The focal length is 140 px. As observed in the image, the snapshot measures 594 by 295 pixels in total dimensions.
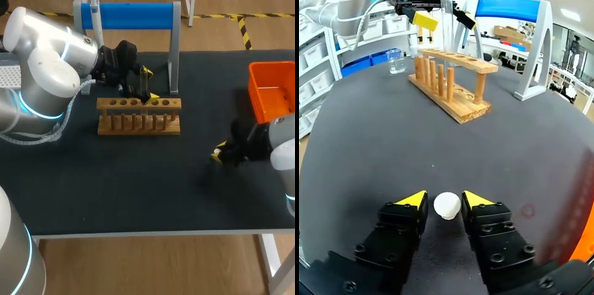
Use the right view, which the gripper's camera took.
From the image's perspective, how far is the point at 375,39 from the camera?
3.571 ft

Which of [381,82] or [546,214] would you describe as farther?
[381,82]

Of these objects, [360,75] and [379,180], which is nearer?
[379,180]

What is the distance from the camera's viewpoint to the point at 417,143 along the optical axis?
0.587 ft

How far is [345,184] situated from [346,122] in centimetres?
15.1

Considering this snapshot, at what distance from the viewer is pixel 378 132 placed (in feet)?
0.65

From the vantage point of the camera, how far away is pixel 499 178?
14.2cm

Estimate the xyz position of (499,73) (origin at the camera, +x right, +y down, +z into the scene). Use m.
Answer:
(0.181, -0.251, 0.389)

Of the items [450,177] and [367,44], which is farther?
[367,44]

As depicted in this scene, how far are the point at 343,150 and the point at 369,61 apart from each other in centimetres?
169.3

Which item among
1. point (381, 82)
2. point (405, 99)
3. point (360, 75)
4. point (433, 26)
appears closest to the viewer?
point (433, 26)

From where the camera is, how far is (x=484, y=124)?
20.3cm

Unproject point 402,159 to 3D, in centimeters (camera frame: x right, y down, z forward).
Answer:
(-5.5, 1.5, 16.2)

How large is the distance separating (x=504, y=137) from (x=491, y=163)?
0.05m

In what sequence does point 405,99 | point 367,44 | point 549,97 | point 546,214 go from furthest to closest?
point 367,44 > point 549,97 > point 405,99 > point 546,214

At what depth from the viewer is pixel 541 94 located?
298mm

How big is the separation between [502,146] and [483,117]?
65 mm

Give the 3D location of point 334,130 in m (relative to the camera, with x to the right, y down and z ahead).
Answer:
(-0.227, -0.032, 0.207)

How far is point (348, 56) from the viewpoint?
135.9 cm

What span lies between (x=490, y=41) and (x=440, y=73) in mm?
2238

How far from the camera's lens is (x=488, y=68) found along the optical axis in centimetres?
15.7

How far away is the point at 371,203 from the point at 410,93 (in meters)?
0.24

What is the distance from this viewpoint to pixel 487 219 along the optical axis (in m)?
0.08
